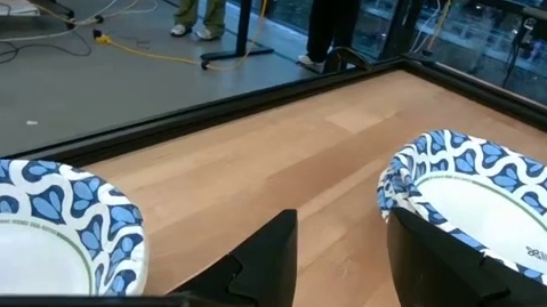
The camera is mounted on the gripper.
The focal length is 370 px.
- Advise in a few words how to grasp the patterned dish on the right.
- Pinch its rim gently.
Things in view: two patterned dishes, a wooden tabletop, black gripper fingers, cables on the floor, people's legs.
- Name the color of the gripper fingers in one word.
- Black
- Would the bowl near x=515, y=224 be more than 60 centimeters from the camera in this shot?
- nope
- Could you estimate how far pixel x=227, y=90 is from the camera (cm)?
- 234.8 centimeters
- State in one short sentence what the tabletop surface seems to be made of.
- It seems to be made of light wood.
